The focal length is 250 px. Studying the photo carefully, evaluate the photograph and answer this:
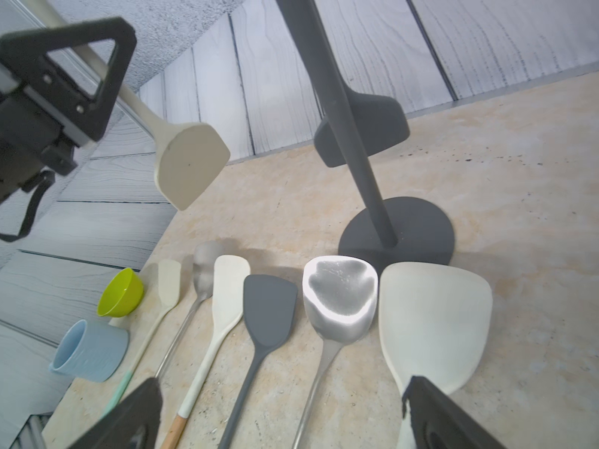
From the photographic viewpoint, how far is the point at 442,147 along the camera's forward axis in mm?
371

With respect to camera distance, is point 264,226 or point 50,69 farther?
point 264,226

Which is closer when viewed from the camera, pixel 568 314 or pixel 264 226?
pixel 568 314

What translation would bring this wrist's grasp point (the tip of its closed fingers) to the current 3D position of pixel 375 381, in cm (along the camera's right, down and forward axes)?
(8.0, 9.2, 15.7)

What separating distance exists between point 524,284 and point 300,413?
0.817 ft

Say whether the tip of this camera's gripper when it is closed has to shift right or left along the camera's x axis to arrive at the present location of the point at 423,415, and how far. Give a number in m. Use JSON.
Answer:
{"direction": "right", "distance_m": 0.044}

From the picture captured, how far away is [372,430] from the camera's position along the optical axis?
228mm

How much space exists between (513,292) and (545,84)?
27.6 cm

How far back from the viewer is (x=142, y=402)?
0.075 metres

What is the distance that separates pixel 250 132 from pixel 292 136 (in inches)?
4.53

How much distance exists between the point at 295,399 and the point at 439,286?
19.1cm

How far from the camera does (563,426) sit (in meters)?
0.179

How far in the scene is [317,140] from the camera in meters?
0.249

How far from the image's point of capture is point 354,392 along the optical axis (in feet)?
0.828

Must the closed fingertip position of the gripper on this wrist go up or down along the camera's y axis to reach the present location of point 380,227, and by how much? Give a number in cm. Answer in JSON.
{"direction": "up", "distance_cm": 5.1}

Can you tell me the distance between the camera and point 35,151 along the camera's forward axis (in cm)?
15.9

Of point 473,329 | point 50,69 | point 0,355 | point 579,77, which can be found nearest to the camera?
point 50,69

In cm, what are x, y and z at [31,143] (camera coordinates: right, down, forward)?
(-17.3, -4.9, 15.6)

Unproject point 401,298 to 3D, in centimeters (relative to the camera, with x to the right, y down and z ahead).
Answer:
(9.7, 6.7, 24.5)

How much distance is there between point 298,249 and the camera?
400mm

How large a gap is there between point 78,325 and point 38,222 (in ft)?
0.887

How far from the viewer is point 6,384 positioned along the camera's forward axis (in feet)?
1.631

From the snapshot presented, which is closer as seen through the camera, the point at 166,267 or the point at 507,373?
the point at 507,373

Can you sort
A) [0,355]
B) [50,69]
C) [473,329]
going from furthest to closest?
[0,355]
[473,329]
[50,69]

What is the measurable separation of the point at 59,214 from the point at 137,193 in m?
0.181

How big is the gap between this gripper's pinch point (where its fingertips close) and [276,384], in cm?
24.0

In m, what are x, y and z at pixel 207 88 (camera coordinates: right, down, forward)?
(-0.211, -0.289, 0.580)
